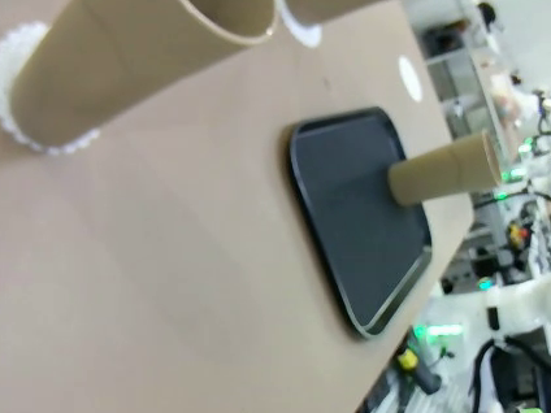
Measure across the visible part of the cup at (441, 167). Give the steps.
Actual size ≈ 7.0 cm
Edges: (438, 149), (448, 196)
Size in pixels = √((448 - 438)² + (196 - 149)²) = 48 px
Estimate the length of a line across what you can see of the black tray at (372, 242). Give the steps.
Actual size ≈ 26.2 cm
Edges: (331, 116), (397, 309)
Size in pixels = √((397 - 331)² + (309 - 116)²) = 204 px
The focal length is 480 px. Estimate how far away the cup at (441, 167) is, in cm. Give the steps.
Depth = focal length × actual size / size in pixels = 480 × 7.0 / 48 = 70.0 cm
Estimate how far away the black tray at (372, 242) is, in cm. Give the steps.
Depth = focal length × actual size / size in pixels = 480 × 26.2 / 204 = 61.6 cm
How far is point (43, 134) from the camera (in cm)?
23.5
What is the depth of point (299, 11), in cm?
54.6
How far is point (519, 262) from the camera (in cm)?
247.7
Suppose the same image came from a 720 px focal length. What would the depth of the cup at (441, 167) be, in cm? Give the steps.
Depth = focal length × actual size / size in pixels = 720 × 7.0 / 48 = 105.0 cm
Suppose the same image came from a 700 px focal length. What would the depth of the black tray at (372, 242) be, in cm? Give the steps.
Depth = focal length × actual size / size in pixels = 700 × 26.2 / 204 = 89.9 cm
